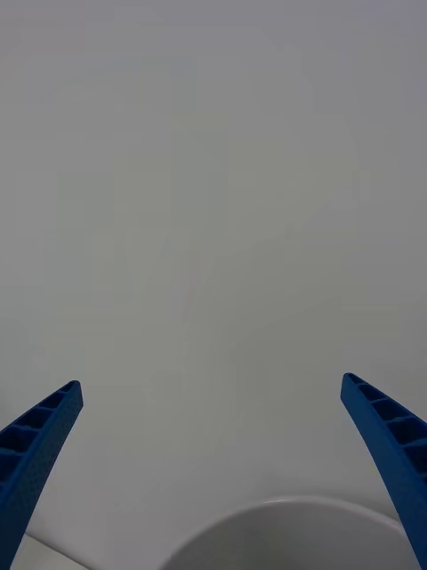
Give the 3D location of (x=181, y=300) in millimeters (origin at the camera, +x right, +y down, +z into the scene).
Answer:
(-24, 11, 272)

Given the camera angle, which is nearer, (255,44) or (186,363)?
(255,44)

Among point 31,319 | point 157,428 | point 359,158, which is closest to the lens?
point 359,158

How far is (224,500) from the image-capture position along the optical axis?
0.30 m

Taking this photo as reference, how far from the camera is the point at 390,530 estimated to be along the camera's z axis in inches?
8.53

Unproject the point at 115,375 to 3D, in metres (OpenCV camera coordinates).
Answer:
(-0.095, 0.087, 0.340)

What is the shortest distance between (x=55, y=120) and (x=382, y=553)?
0.41 metres

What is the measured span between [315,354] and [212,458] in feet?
0.45

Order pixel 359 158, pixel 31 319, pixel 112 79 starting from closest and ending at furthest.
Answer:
pixel 359 158 < pixel 112 79 < pixel 31 319

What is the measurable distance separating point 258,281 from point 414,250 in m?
0.09

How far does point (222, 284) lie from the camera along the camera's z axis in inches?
9.82

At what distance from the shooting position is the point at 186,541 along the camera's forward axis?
250mm

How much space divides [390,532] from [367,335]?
126 mm

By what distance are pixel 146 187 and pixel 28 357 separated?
10.76 inches

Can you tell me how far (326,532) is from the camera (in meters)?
0.24

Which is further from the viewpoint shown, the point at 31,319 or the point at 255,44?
the point at 31,319

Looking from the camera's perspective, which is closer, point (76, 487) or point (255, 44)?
point (255, 44)

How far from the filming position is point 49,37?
28.5 centimetres

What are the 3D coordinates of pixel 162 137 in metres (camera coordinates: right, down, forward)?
(-0.036, -0.107, 0.251)

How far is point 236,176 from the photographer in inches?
9.09

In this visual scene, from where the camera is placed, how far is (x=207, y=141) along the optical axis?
236 mm

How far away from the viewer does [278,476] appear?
0.851 feet

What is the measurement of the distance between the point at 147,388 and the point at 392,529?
20.8 cm
